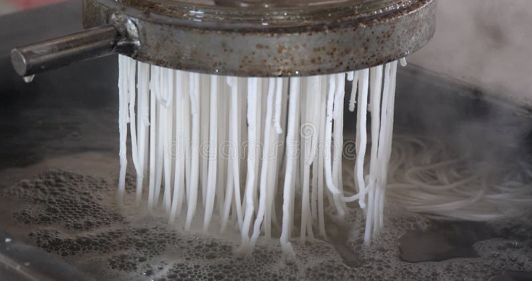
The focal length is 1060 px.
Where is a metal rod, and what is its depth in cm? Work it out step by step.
Location: (66, 50)
Opposite edges: (12, 64), (122, 36)
Apparent size = sqrt((122 - 12)**2 + (64 - 36)**2) = 114 px
Physical size ~ 5.5 cm
Distance from the camera = focal length * physical size / apparent size = 1060 * 5.5 / 114 = 51.1 cm
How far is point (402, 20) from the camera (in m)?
0.562
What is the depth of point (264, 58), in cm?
54.0
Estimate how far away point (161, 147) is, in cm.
64.4
